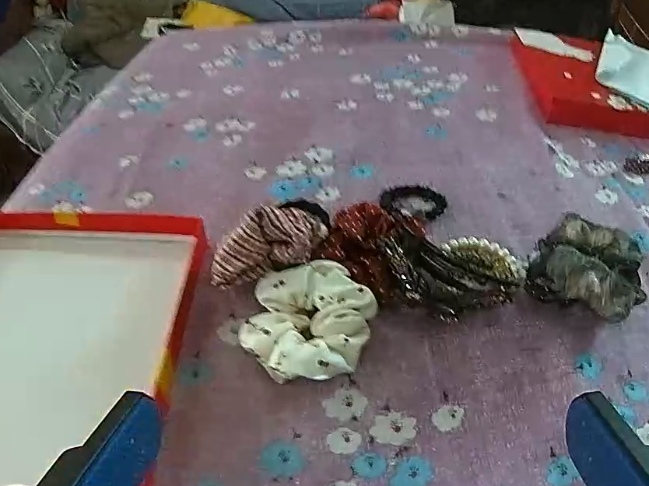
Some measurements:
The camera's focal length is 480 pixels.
Is the white scrunchie at pixel x=297, y=342's width under 5 in? Reply YES or NO.
Answer:
YES
Range to the white scrunchie at pixel x=297, y=342? In inches, please. Number only.
Answer:
11.5
